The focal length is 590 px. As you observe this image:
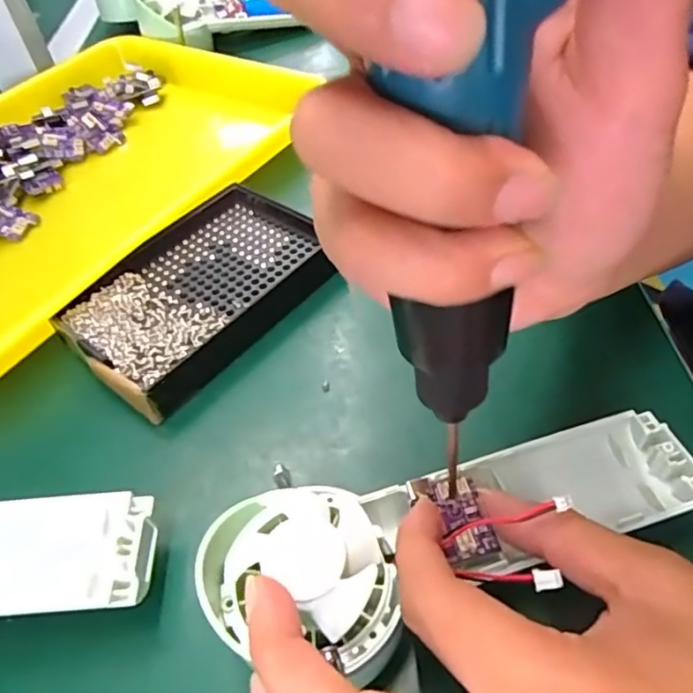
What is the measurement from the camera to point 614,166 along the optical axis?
13.1 cm

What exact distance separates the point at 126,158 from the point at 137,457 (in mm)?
273

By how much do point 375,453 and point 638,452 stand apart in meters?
0.106

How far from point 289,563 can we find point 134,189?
13.93 inches

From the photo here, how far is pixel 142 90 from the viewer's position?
478 mm

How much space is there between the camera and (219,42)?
0.550m

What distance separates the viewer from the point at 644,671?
13.4 centimetres

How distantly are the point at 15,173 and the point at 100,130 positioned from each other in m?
0.070

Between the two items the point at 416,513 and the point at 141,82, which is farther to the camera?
the point at 141,82

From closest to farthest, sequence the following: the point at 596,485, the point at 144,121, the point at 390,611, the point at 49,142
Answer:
the point at 390,611, the point at 596,485, the point at 49,142, the point at 144,121

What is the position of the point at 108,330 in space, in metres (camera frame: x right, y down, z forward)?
(-0.122, -0.008, 0.303)

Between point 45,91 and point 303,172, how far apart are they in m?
0.246

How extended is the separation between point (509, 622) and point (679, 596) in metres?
0.049

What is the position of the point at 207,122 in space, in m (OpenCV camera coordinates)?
(-0.118, -0.190, 0.505)

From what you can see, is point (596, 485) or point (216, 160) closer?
point (596, 485)

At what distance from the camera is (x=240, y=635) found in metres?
0.189

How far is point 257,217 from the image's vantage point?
357mm

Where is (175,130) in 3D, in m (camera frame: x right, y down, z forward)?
(-0.141, -0.178, 0.489)

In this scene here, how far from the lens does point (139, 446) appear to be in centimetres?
27.8

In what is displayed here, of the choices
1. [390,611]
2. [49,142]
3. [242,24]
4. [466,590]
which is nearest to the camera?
[466,590]

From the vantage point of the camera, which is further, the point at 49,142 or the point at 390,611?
the point at 49,142

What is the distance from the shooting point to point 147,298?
0.319 meters

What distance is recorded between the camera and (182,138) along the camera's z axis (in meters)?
0.491
